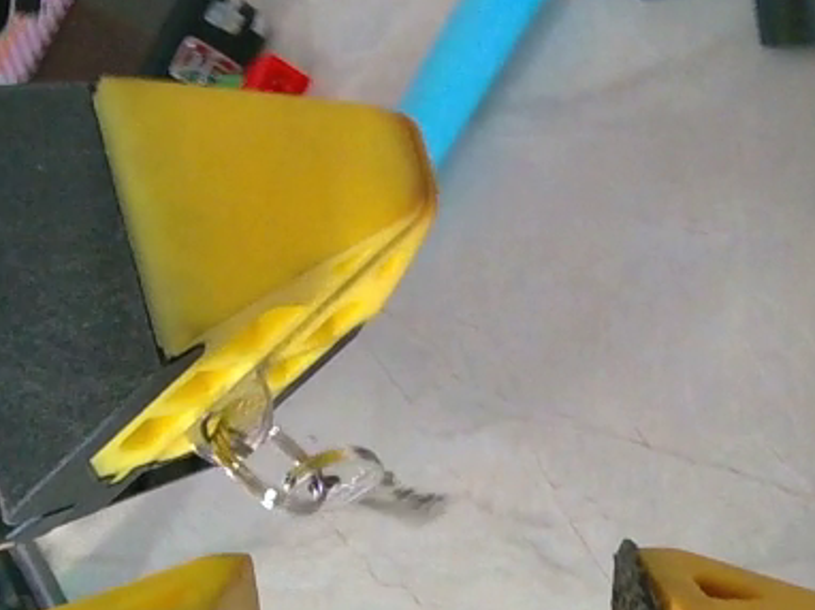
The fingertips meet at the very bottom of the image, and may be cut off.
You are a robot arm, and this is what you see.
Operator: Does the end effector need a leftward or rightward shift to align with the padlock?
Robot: right
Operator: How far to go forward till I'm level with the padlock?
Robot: about 23.3 cm
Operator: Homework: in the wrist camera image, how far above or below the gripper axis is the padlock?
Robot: 3.2 cm up
